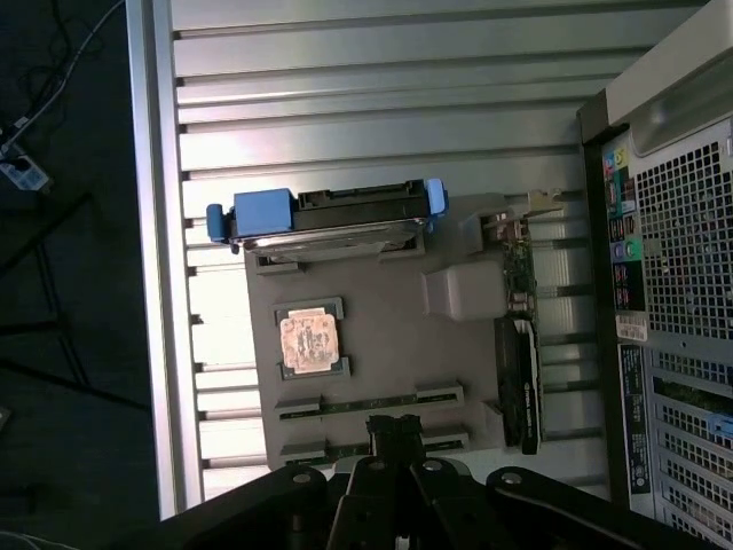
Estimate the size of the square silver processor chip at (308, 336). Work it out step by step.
True size ~ 4.8 cm
Opposite edges: (306, 310), (312, 371)
Apparent size = sqrt((312 - 306)**2 + (371 - 310)**2) = 61 px
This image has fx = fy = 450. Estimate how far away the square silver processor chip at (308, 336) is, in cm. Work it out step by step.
Distance from the camera = focal length * true size / apparent size = 450 * 4.8 / 61 = 35.4 cm
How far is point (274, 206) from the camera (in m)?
0.21
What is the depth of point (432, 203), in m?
0.21
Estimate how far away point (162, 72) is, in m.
0.37
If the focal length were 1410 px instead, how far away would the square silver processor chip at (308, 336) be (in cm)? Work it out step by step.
Distance from the camera = focal length * true size / apparent size = 1410 * 4.8 / 61 = 111.0 cm
